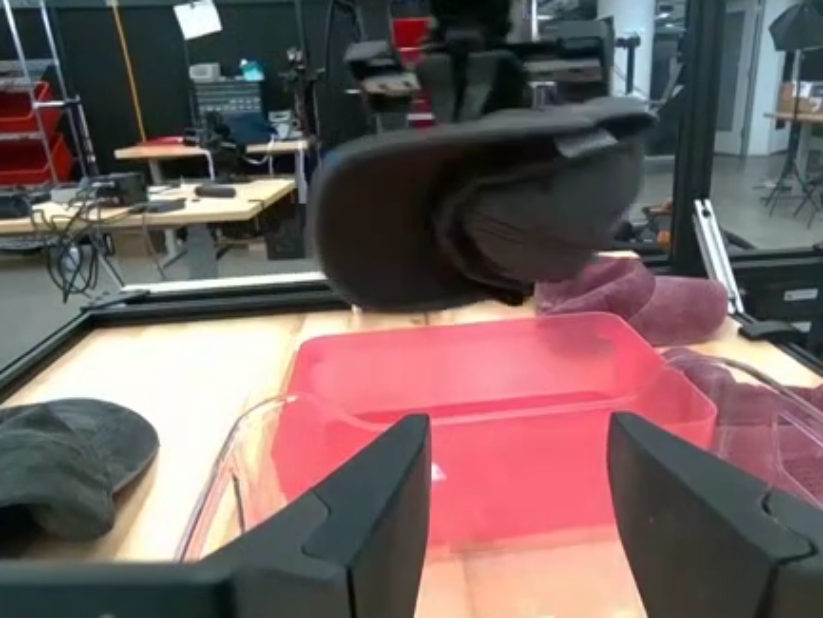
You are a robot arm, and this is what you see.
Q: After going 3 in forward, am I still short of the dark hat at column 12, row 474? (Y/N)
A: Y
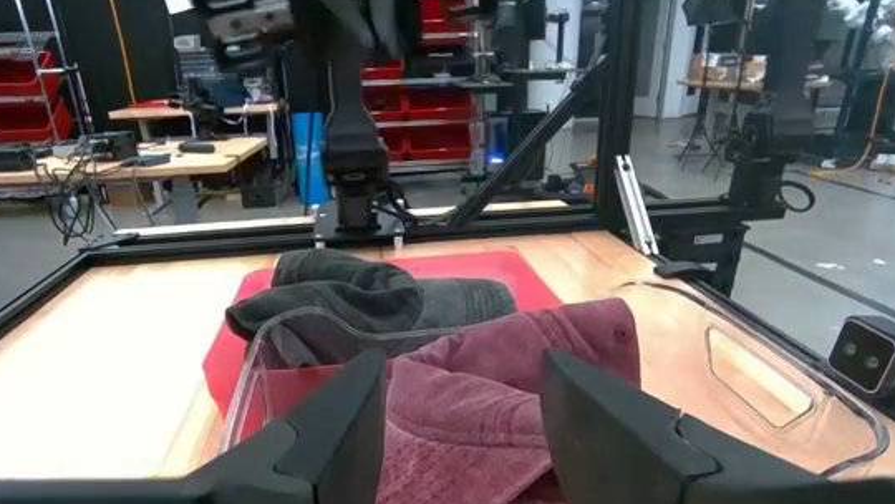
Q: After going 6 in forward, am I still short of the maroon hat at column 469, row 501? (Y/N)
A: N
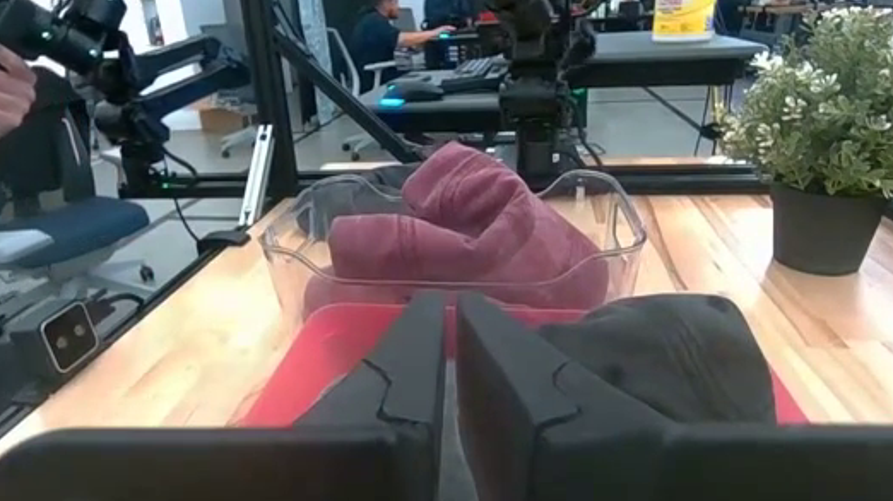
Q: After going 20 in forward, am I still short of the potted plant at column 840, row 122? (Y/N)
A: N
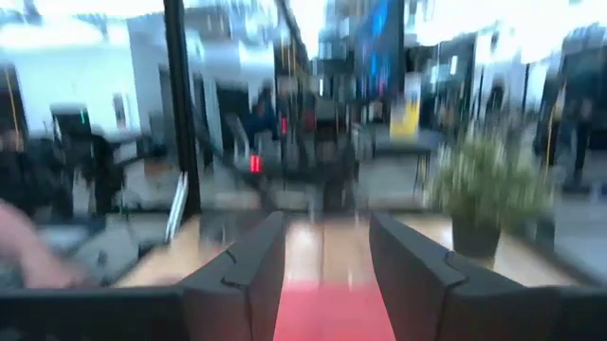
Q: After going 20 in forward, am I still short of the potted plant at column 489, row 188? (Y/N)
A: N
